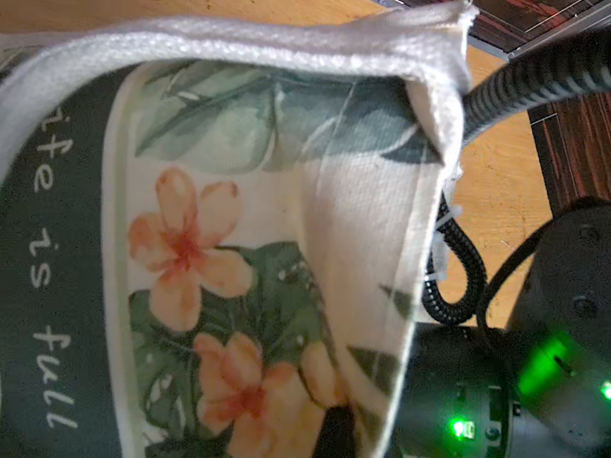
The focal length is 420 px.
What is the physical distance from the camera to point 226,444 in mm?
113

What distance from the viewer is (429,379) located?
0.610 feet

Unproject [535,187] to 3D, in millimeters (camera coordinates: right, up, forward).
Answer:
(451, 76, 767)

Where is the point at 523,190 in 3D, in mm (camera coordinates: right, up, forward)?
(406, 67, 732)

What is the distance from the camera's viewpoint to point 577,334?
0.127m

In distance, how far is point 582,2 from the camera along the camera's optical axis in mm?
683

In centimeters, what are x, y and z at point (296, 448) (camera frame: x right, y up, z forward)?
(-0.1, -3.7, 8.0)

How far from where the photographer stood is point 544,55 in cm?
7.6

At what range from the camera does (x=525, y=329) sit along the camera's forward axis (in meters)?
0.156

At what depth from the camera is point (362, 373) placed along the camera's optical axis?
87 millimetres

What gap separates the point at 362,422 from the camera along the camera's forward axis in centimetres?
8.3

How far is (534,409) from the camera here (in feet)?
0.542

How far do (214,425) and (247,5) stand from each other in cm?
41.6
